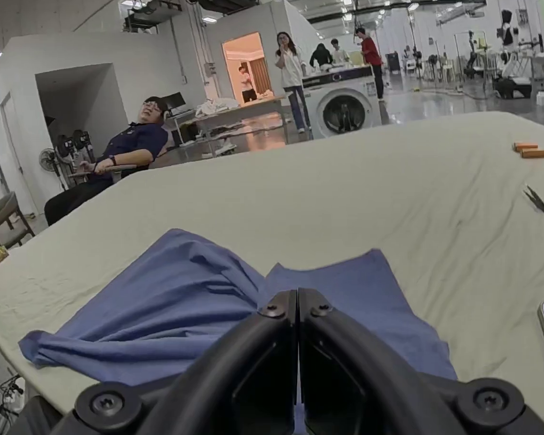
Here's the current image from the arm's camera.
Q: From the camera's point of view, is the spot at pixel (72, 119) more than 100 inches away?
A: yes
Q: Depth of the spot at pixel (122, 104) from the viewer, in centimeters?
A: approx. 499.6 centimeters
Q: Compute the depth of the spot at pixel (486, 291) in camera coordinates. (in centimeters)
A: approx. 25.9 centimeters
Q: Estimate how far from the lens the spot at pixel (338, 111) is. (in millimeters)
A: approx. 2092 millimeters
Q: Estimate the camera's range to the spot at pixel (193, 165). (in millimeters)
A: approx. 1288 millimeters
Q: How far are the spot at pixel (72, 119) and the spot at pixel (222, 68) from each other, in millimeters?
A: approx. 4376 millimeters
